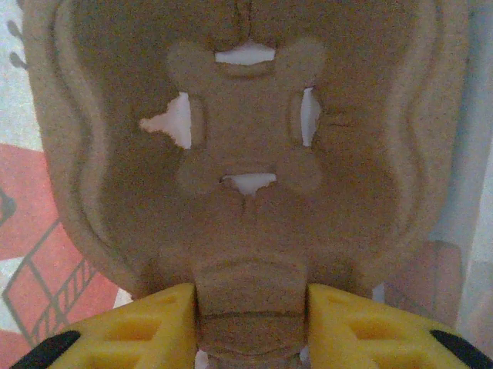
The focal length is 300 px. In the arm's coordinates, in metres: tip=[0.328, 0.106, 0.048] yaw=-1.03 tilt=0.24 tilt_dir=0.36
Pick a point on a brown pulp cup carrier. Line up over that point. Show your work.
Brown pulp cup carrier: pixel (246, 115)
Where the gripper would land: (252, 299)
Error right in the picture ≈ 0.001 m
Error up in the picture ≈ 0.056 m
Picture right, in the arm's axes = (cos(yaw), sin(yaw)) = (cos(-1.03), sin(-1.03)) = (0.515, -0.857)
Picture up, in the arm's axes = (-sin(yaw), cos(yaw)) = (0.857, 0.515)
Move = error right × picture right + error up × picture up = 0.001 × (0.515, -0.857) + 0.056 × (0.857, 0.515) = (0.049, 0.028) m
Target = tip + move = (0.328, 0.106) + (0.049, 0.028) = (0.377, 0.134) m
Length of the move = √(0.049² + 0.028²) = 0.056 m
Lined up to begin with (within 0.02 m)? 0.056 ≥ 0.02, so no
